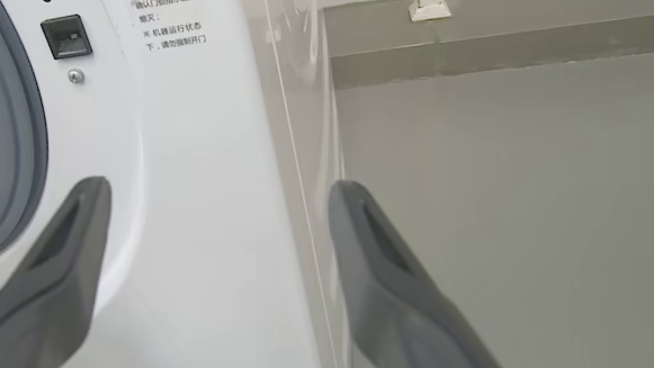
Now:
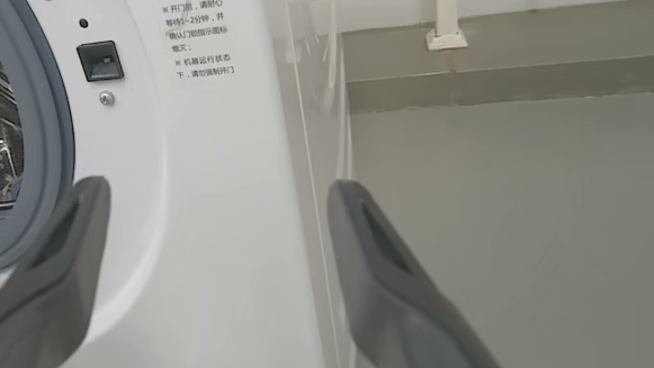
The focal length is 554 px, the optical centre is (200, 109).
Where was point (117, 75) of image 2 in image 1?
[85, 51]
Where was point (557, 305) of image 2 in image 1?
[548, 270]
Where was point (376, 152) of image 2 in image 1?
[362, 129]
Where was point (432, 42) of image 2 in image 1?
[415, 13]
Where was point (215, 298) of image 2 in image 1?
[200, 279]
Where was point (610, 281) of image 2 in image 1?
[600, 244]
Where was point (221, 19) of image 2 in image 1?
out of view
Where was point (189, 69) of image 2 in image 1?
[159, 40]
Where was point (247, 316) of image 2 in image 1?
[234, 295]
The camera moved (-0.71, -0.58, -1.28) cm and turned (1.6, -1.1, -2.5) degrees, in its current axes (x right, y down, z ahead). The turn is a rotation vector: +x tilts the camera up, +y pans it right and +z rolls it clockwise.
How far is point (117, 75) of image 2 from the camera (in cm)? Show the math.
Match in image 1: (85, 51)
Lens distortion: small
With the camera's turn undone = (85, 51) rotated by (-1.6, 1.1, 2.5) degrees = (99, 62)
Shift in x = 99 - 117 = -18 px
Pixels from centre = 99 - 200 = -101 px
Depth = (focal length * move right - pixels from centre * move ahead) / shift = (554 * (-0.71) - (-101) * (-1.28)) / (-18) = (-393.34 - 129.28) / (-18) = -522.62 / (-18) = 29.0 cm
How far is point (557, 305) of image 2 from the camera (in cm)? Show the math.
Match in image 1: (548, 270)
Lens distortion: small
With the camera's turn undone = (548, 270) rotated by (-1.6, 1.1, 2.5) degrees = (558, 305)
Shift in x = 558 - 557 = 1 px, too small to triangulate
Estimated depth: about 60.7 cm
